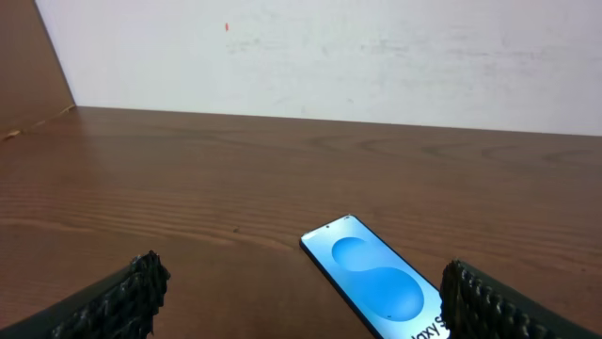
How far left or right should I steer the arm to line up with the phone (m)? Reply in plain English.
0.077 meters right, roughly.
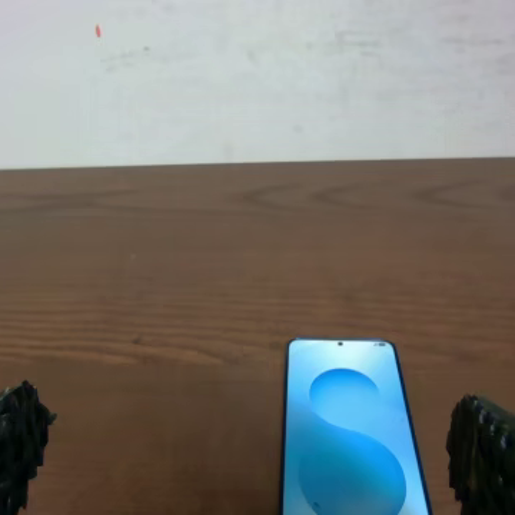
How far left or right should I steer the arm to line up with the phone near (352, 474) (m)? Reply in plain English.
0.057 meters right, roughly.
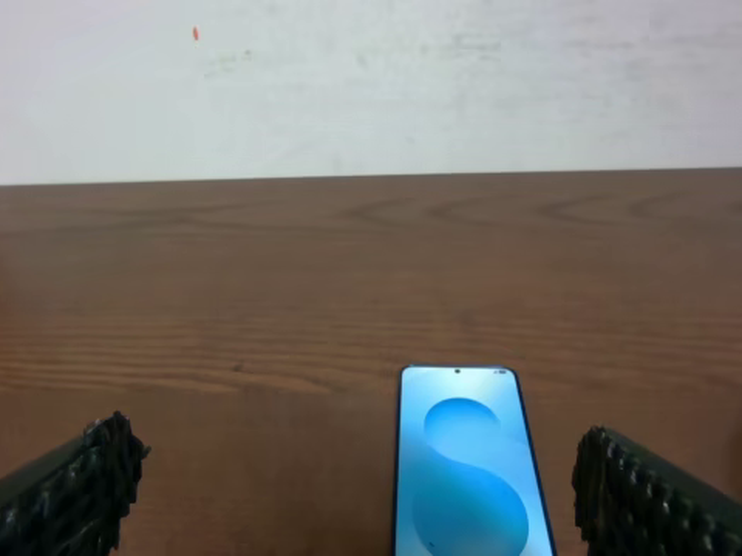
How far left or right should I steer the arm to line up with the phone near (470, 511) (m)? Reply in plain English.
0.057 meters right, roughly.
